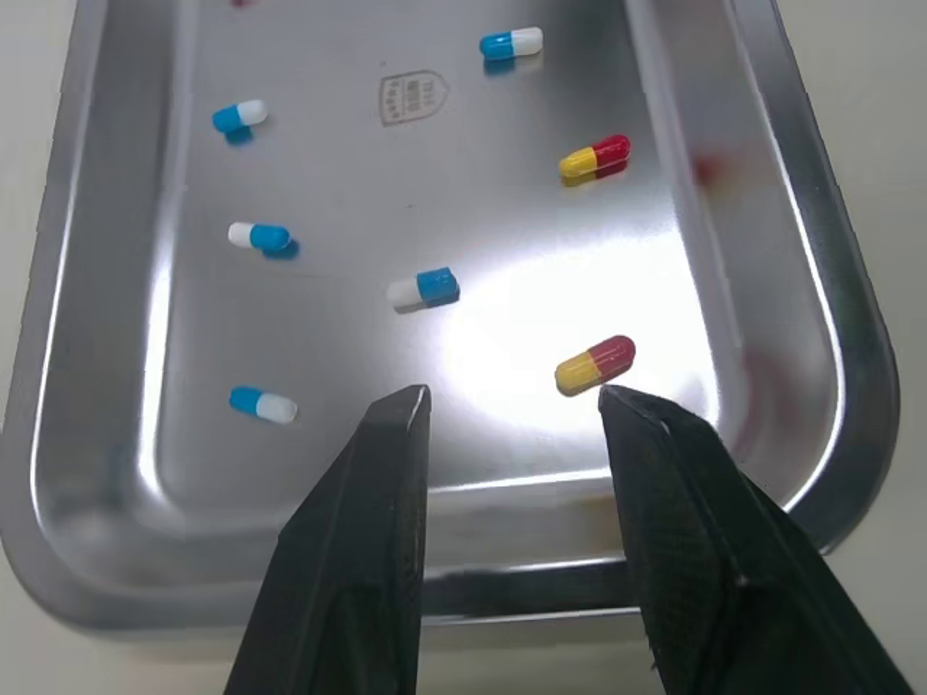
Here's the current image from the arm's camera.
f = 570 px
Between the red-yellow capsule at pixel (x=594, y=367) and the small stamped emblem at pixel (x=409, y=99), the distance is 0.109 meters.
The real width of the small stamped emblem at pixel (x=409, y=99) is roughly 0.022 meters.
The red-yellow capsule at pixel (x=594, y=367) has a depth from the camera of 0.141 meters.
